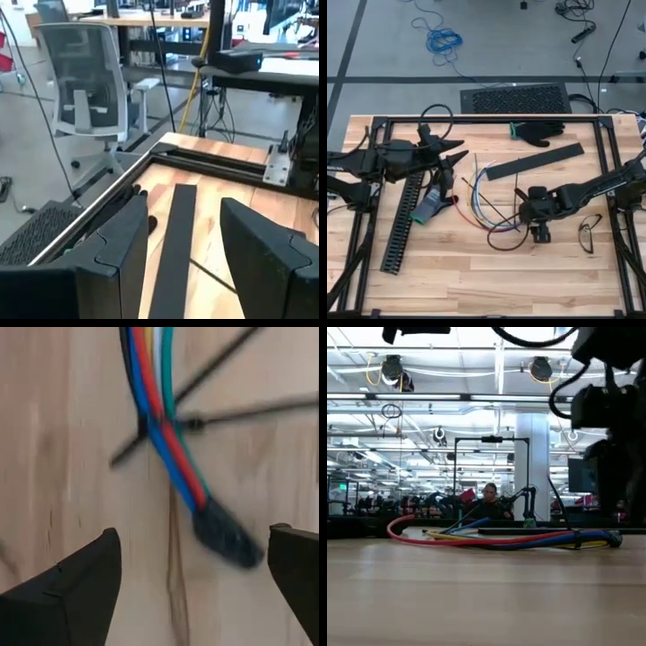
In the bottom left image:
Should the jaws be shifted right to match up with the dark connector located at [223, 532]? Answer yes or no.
Yes.
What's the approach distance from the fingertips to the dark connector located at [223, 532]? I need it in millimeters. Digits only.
23
